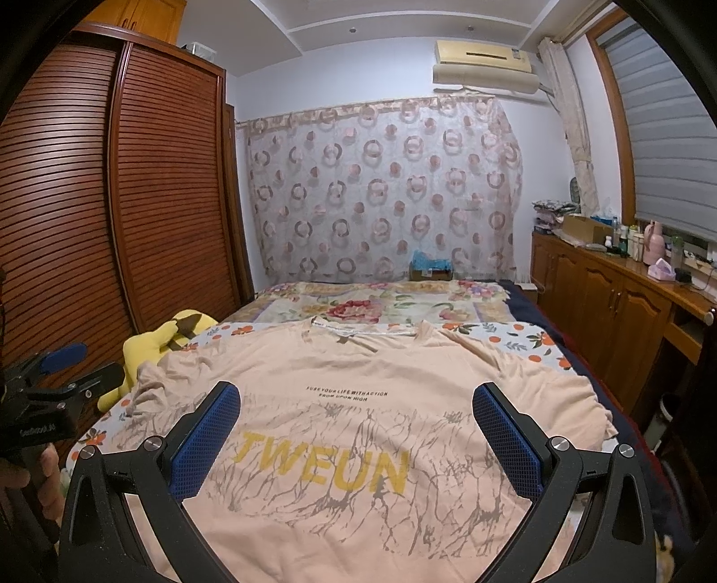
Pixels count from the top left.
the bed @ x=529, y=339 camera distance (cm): 39.8
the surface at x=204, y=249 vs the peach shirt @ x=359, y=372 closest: peach shirt @ x=359, y=372
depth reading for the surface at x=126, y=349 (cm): 52.6
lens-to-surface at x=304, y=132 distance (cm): 191.4
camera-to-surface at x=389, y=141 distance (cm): 185.4
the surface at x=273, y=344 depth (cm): 45.9
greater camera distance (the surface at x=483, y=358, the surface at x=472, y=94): surface at x=472, y=94
